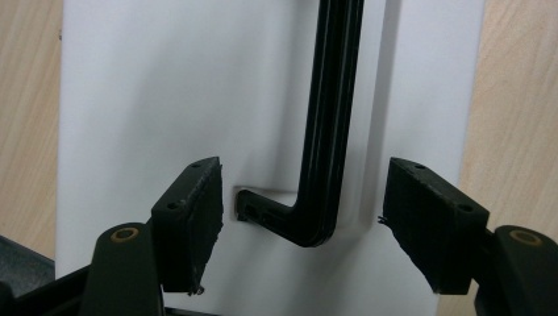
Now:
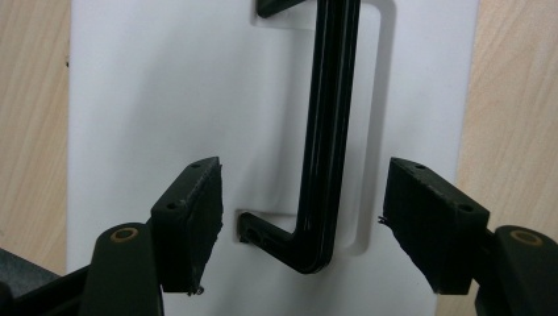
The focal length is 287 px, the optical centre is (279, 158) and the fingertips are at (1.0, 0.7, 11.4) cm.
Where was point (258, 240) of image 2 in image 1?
[257, 216]
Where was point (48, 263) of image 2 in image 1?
[37, 246]
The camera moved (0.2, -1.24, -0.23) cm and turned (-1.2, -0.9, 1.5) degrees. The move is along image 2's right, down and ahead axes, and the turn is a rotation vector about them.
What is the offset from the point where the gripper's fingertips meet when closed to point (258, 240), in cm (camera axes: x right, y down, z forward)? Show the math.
In image 1: (257, 216)
Lens distortion: small
With the camera's turn undone = (257, 216) rotated by (1.2, 0.9, -1.5) degrees = (263, 210)
Shift in y = 210 − 240 = -30 px
Pixels from centre = 210 − 158 = 52 px
Depth = (focal length × move down − pixels from centre × move ahead) / shift = (287 × (-1.24) − 52 × (-0.23)) / (-30) = (-355.88 − (-11.96)) / (-30) = -343.92 / (-30) = 11.5 cm
Right of the camera = (x − centre x) × depth / focal length = (258 − 279) × 11.5 / 287 = -0.8 cm
Down from the camera = (y − centre y) × depth / focal length = (240 − 158) × 11.5 / 287 = 3.3 cm
From the fingertips = (right, down, depth) − fingertips = (-0.8, 3.3, 11.5) − (1.0, 0.7, 11.4) = (-1.8, 2.6, 0.1) cm
Is that point where the fingertips would close? no
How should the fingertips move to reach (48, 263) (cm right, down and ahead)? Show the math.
In image 1: (37, 246)
Lens distortion: small
With the camera's turn undone = (37, 246) rotated by (1.2, 0.9, -1.5) degrees = (48, 244)
Shift in y = 244 − 263 = -19 px
Pixels from centre = 244 − 158 = 86 px
Depth = (focal length × move down − pixels from centre × move ahead) / shift = (287 × (-1.24) − 86 × (-0.23)) / (-19) = (-355.88 − (-19.78)) / (-19) = -336.1 / (-19) = 17.7 cm
Right of the camera ≈ -14.4 cm
Down from the camera ≈ 6.6 cm
From the fingertips = (right, down, depth) − fingertips = (-14.4, 6.6, 17.7) − (1.0, 0.7, 11.4) = (-15.4, 5.9, 6.3) cm
Is that point where the fingertips would close? no
